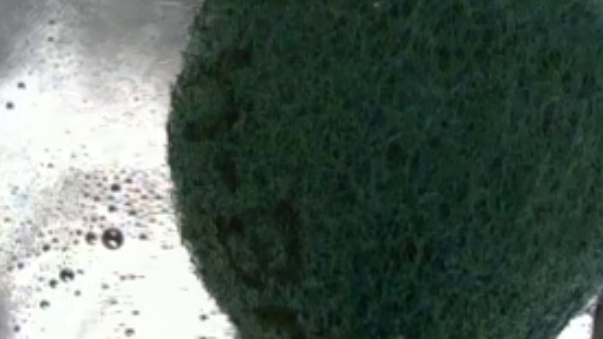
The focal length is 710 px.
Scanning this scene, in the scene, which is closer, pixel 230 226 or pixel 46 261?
pixel 230 226

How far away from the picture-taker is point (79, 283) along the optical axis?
0.172 meters

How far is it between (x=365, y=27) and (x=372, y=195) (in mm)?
17

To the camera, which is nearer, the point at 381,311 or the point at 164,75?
the point at 381,311

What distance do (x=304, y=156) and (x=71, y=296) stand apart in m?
0.115

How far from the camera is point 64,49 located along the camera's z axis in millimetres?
164

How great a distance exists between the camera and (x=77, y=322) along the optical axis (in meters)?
0.174

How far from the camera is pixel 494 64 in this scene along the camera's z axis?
0.240 feet

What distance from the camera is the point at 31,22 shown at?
0.533 feet

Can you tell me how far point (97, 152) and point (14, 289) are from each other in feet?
0.127

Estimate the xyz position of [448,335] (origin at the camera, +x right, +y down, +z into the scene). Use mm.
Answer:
(16, 18, 75)

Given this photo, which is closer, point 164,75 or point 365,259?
point 365,259

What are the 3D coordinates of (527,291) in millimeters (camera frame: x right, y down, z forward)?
(25, 14, 76)

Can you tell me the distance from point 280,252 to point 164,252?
9.7 centimetres

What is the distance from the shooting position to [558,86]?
0.074 meters

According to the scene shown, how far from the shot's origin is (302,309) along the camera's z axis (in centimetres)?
7.8

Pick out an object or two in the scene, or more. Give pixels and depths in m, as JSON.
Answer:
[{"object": "green sponge", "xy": [424, 208], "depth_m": 0.074}]

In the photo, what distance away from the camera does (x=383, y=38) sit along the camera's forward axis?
0.073 meters
